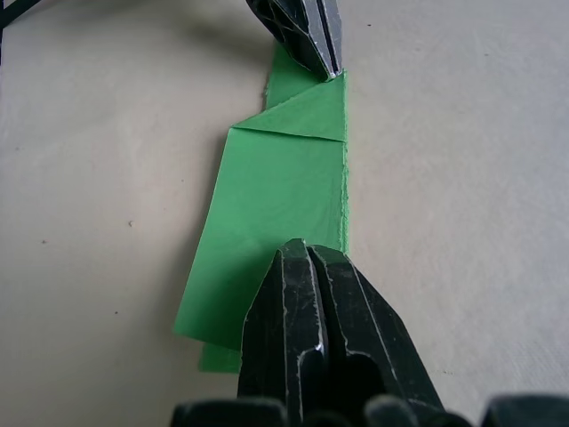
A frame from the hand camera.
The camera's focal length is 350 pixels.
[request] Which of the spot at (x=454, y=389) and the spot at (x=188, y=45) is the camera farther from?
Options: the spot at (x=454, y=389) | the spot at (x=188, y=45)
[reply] the spot at (x=188, y=45)
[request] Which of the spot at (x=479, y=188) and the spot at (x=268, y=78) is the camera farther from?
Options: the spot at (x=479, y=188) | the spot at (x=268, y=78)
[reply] the spot at (x=268, y=78)
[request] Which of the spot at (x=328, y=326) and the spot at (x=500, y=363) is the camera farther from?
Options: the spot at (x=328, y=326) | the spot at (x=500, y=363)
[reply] the spot at (x=500, y=363)
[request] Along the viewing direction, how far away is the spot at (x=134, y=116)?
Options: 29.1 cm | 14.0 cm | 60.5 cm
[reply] 14.0 cm
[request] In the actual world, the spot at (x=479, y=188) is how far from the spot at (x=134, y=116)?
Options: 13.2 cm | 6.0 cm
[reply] 13.2 cm
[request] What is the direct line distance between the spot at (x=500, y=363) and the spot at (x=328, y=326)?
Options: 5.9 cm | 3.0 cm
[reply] 5.9 cm
